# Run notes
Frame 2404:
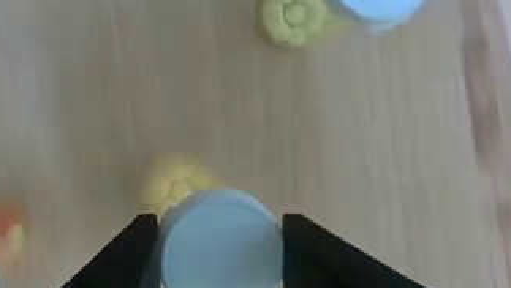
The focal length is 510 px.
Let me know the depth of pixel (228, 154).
Approximately 17.0 cm.
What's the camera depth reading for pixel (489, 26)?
Approximately 24.3 cm.
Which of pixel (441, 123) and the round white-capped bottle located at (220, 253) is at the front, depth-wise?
The round white-capped bottle located at (220, 253).
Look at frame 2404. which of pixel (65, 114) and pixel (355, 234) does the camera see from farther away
Pixel (355, 234).
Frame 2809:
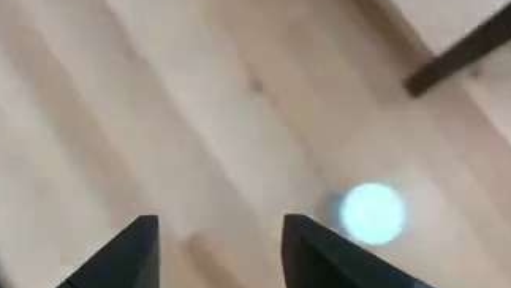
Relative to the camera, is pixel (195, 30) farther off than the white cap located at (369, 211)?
Yes.
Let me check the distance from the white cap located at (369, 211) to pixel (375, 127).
Approximately 7.5 cm.
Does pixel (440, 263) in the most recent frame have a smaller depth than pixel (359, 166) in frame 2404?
No.
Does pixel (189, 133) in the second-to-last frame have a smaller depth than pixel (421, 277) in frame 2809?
Yes.
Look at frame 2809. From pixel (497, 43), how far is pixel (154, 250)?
Approximately 16.5 cm.
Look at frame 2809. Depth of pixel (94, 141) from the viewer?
Approximately 29.1 cm.
